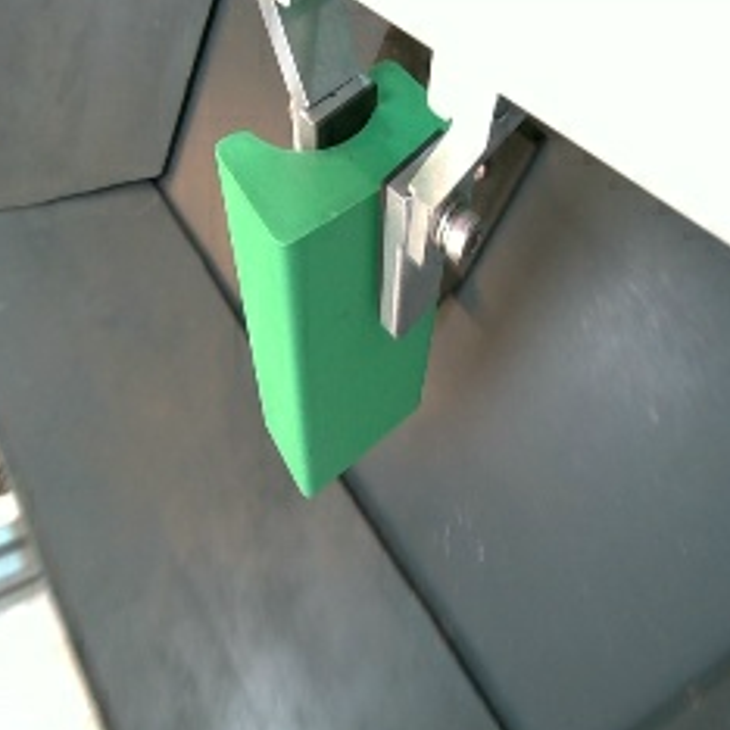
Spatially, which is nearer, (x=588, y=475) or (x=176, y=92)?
(x=588, y=475)

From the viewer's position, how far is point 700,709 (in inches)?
9.88

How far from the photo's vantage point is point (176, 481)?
37.4cm

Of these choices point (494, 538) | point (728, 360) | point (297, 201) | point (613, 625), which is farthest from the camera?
point (494, 538)

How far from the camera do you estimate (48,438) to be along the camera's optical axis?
1.281ft

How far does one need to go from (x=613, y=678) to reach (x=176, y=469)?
31.6cm

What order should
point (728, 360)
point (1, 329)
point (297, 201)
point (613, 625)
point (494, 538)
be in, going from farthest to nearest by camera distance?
point (1, 329) > point (494, 538) > point (613, 625) > point (728, 360) > point (297, 201)

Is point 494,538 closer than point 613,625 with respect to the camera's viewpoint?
No

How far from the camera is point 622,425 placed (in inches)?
10.67

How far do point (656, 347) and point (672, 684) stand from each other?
13.8 centimetres

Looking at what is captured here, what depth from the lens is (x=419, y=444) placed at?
0.342m

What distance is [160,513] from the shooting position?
367mm

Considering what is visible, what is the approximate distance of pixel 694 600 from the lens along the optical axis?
0.259 meters

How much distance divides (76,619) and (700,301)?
42.2 centimetres

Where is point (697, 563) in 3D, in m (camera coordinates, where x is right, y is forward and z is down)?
(0.173, 0.257, 0.078)

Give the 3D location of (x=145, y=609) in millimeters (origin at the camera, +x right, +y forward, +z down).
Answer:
(-159, 344, 133)

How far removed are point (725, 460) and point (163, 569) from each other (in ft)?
1.161

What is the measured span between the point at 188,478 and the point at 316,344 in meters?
0.274

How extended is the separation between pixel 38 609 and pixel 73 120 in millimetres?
336

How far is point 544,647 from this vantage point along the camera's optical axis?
305 mm

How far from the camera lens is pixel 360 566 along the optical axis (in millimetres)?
350

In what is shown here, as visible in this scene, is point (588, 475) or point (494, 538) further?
point (494, 538)

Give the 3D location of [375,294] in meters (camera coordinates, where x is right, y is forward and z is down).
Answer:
(0.003, 0.146, -0.016)
